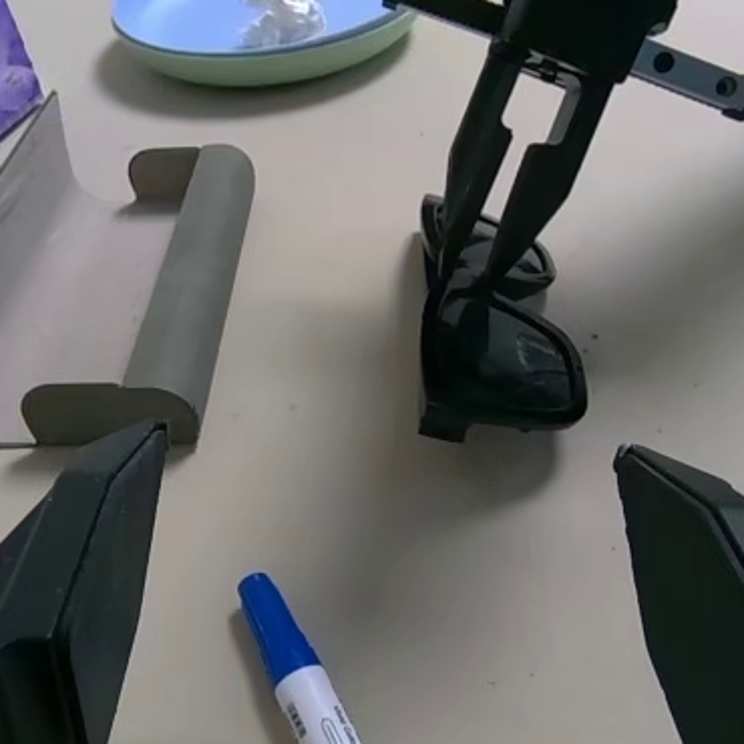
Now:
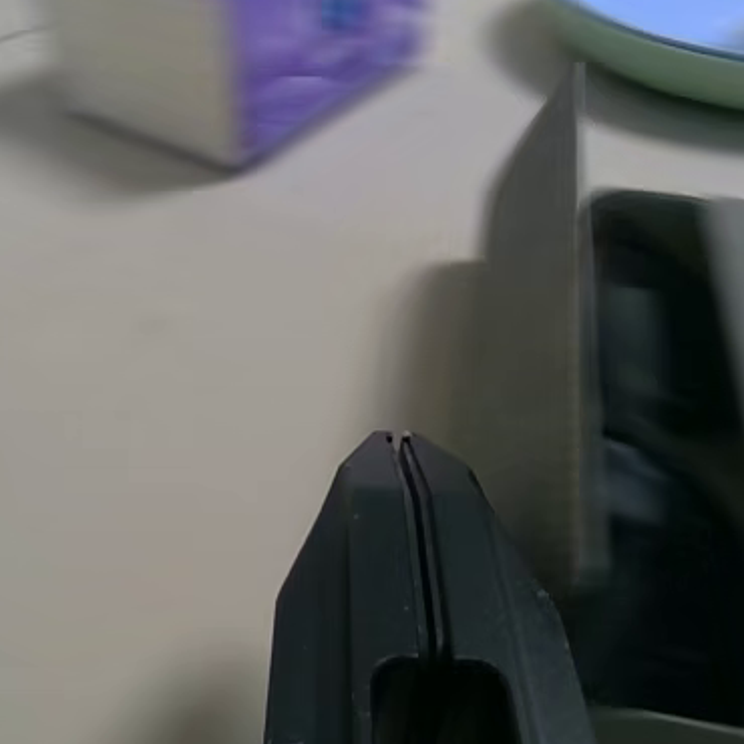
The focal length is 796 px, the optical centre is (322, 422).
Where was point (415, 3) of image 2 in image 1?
[24, 62]
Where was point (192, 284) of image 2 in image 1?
out of view
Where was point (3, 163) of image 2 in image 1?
out of view
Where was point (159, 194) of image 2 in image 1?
out of view
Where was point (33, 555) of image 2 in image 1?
out of view
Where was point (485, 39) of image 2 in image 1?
[91, 74]
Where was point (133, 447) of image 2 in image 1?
out of view
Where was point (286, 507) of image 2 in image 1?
out of view
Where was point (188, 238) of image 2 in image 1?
out of view
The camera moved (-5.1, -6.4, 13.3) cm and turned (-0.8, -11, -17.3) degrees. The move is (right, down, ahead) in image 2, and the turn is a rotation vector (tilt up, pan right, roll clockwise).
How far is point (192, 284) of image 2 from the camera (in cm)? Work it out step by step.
Match in image 1: out of view, so can't triangulate
Estimated depth ≈ 23.5 cm
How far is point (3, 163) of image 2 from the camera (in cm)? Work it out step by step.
Match in image 1: out of view, so can't triangulate
Estimated depth ≈ 28.3 cm
